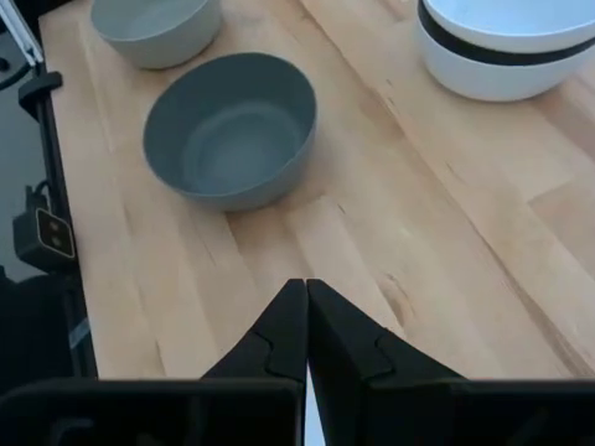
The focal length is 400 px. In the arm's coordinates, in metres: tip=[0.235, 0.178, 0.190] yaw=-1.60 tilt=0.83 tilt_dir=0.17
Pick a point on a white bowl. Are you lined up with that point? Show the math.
White bowl: pixel (480, 81)
Going straight down, the gripper lands at: (348, 373)
Gap right in the image ≈ 0.129 m
Gap up in the image ≈ 0.229 m
Image right, in the arm's axes = (cos(yaw), sin(yaw)) = (cos(-1.60), sin(-1.60)) = (-0.029, -1.000)
Image up, in the arm's axes = (-sin(yaw), cos(yaw)) = (1.000, -0.029)
Move = gap right · image right + gap up · image up = 0.129 · (-0.029, -1.000) + 0.229 · (1.000, -0.029) = (0.225, -0.136) m
New position = tip + move = (0.235, 0.178) + (0.225, -0.136) = (0.460, 0.042) m
Length of the move = √(0.225² + (-0.136)²) = 0.263 m
Lined up (within 0.02 m)? 0.263 ≥ 0.02, so no
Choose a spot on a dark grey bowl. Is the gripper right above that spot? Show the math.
Dark grey bowl: pixel (232, 117)
Going straight down, the gripper lands at: (348, 373)
Gap right in the image ≈ -0.102 m
Gap up in the image ≈ 0.256 m
Image right, in the arm's axes = (cos(yaw), sin(yaw)) = (cos(-1.60), sin(-1.60)) = (-0.029, -1.000)
Image up, in the arm's axes = (-sin(yaw), cos(yaw)) = (1.000, -0.029)
Move = gap right · image right + gap up · image up = -0.102 · (-0.029, -1.000) + 0.256 · (1.000, -0.029) = (0.259, 0.095) m
New position = tip + move = (0.235, 0.178) + (0.259, 0.095) = (0.494, 0.273) m
Length of the move = √(0.259² + 0.095²) = 0.276 m
Lined up (within 0.02 m)? 0.276 ≥ 0.02, so no
